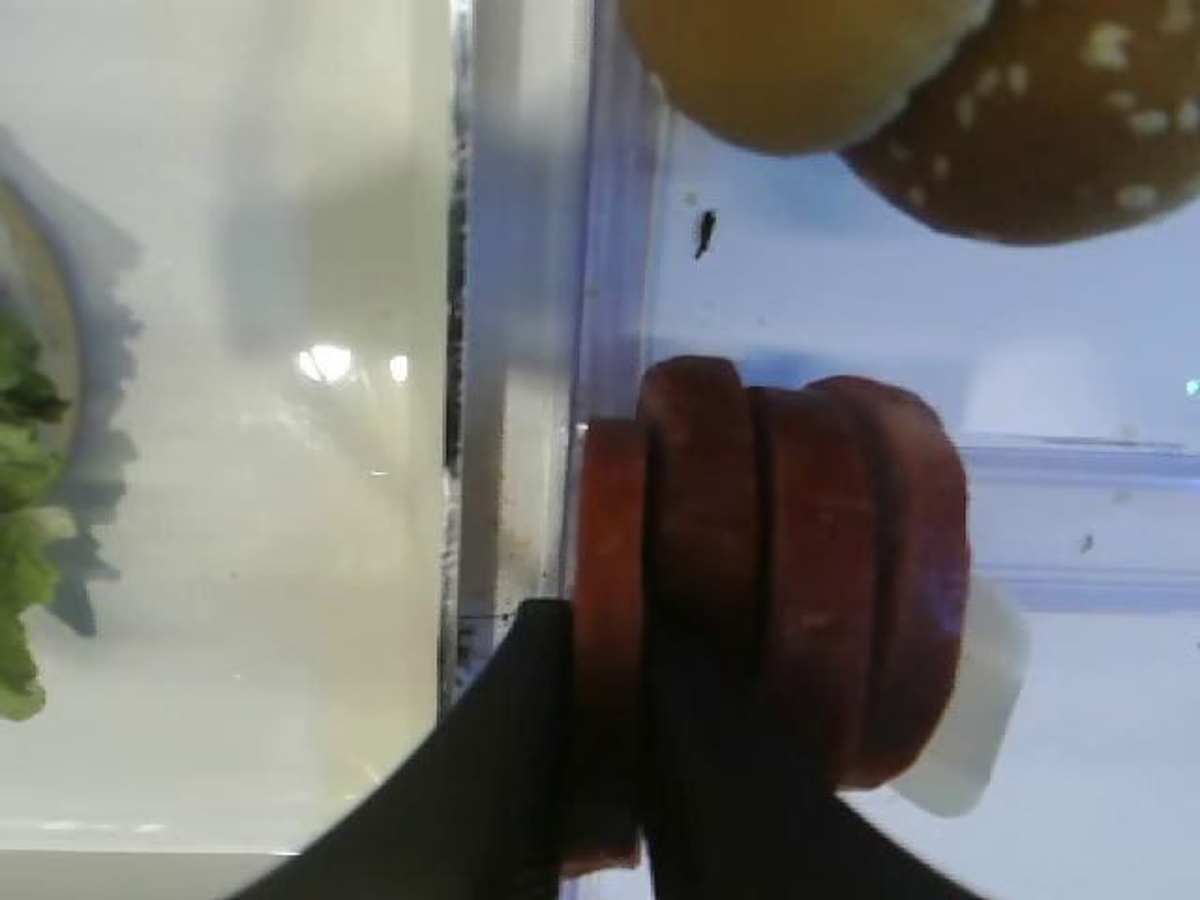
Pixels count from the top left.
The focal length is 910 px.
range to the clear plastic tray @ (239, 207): 15.0 cm.
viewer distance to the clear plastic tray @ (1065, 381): 17.4 cm.
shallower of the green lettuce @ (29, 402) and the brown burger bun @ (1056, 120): The brown burger bun.
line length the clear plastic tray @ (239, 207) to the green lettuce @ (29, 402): 4.3 cm.
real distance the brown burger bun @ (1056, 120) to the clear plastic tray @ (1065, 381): 10.3 cm.
